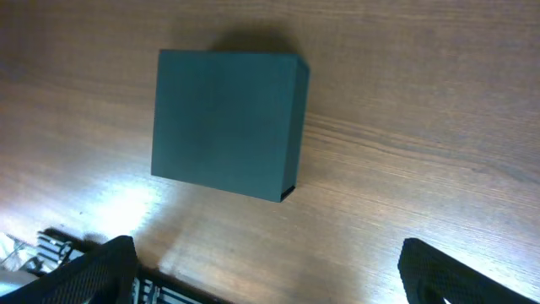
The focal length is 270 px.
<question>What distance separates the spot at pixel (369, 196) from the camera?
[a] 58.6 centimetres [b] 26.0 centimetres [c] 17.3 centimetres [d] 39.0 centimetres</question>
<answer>[d] 39.0 centimetres</answer>
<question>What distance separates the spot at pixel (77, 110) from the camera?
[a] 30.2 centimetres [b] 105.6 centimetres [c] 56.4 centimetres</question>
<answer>[c] 56.4 centimetres</answer>
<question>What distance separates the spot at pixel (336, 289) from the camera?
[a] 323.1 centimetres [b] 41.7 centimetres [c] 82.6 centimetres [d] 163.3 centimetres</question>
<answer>[b] 41.7 centimetres</answer>
